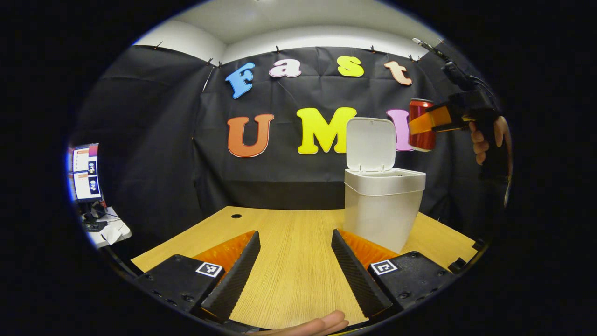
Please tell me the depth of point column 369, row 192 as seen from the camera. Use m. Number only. 0.292
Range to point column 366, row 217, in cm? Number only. 30.0
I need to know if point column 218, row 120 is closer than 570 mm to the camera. Nope
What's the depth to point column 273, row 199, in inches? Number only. 31.5
